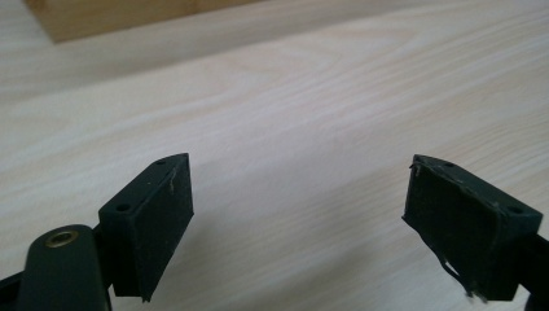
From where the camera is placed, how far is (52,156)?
0.117 meters

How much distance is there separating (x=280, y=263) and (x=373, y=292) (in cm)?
3.7

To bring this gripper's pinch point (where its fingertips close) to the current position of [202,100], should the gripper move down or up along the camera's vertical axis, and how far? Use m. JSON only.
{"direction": "up", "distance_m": 0.033}

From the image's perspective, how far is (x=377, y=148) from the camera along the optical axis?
0.135 meters

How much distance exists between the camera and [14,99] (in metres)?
0.128

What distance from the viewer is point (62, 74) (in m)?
0.137

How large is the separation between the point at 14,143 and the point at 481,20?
27.9 centimetres

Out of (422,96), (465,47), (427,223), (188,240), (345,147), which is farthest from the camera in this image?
(465,47)

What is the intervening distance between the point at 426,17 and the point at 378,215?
5.87 inches

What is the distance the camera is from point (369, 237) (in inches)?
4.49

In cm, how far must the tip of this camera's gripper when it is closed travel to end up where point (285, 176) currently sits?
1.2

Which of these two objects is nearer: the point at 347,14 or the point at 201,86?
the point at 201,86

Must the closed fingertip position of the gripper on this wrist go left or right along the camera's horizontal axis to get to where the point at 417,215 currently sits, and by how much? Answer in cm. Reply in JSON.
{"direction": "right", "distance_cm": 3.6}

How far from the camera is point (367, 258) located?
11.0 centimetres

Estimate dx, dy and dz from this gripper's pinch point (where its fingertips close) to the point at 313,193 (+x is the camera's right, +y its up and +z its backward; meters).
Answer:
(0.007, -0.010, -0.008)

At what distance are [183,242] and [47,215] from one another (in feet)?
0.174

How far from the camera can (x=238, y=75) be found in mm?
147

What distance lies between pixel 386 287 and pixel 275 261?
44mm

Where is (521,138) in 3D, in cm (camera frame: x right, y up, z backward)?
(13.2, 0.9, -14.8)

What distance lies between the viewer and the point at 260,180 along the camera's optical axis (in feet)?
0.396

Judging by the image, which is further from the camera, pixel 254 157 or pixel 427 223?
pixel 254 157

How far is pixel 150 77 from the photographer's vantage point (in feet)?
0.464

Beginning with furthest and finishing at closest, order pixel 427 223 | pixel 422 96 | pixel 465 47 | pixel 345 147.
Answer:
pixel 465 47 > pixel 422 96 > pixel 345 147 > pixel 427 223

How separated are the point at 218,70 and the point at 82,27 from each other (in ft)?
0.240

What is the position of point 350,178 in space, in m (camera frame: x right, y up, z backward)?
(0.035, -0.010, -0.126)

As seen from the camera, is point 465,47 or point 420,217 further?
point 465,47

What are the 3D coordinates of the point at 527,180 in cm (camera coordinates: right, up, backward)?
(12.4, -1.3, -13.6)
